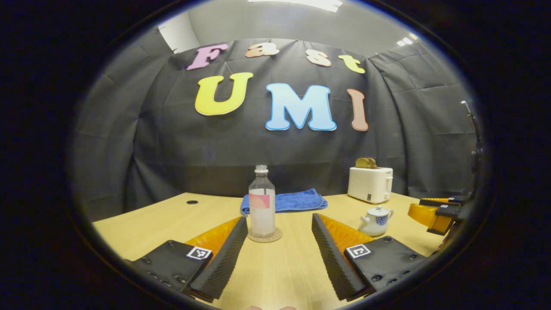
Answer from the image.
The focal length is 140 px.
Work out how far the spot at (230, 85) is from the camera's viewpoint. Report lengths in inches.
26 inches, roughly.

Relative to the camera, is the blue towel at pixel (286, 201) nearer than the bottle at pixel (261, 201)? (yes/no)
no

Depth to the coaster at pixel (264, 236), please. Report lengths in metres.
The depth is 0.30 metres.

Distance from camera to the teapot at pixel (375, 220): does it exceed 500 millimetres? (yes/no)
no

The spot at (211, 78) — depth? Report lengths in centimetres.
Its depth is about 65 centimetres.

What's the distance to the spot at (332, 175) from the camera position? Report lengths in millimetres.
680 millimetres, roughly.

